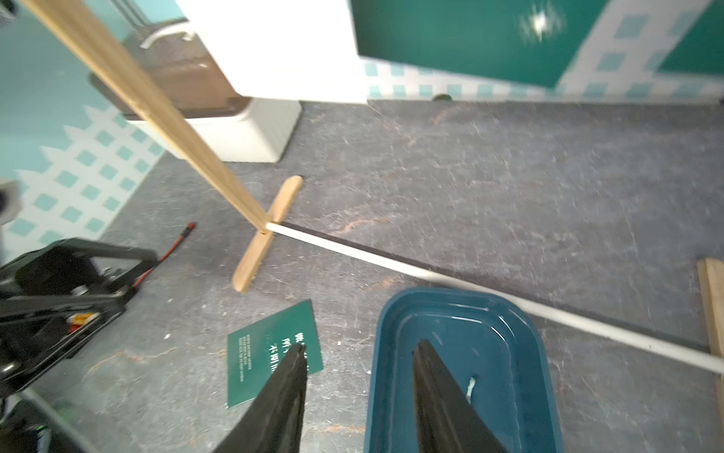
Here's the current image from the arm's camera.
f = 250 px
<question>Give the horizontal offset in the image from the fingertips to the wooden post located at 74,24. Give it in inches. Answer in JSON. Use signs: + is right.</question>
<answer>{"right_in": -8.4}</answer>
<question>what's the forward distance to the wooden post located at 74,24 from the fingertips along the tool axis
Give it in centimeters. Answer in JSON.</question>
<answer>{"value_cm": 16.2}</answer>
